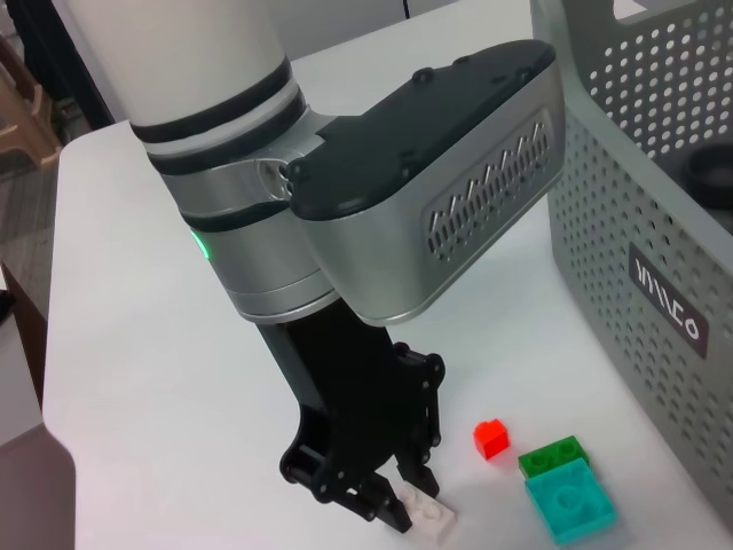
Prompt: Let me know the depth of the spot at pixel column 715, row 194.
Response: 45.4 centimeters.

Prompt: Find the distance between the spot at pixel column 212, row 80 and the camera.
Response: 20.5 centimeters.

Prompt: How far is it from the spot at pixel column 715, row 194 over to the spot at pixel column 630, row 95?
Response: 8.7 centimeters.

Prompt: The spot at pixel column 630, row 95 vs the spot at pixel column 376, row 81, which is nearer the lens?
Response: The spot at pixel column 630, row 95.

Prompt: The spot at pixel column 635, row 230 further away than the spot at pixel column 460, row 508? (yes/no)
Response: No.

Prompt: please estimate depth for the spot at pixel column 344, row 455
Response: 28.4 centimeters.

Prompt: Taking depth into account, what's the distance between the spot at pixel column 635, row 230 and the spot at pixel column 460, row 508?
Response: 16.4 centimeters.

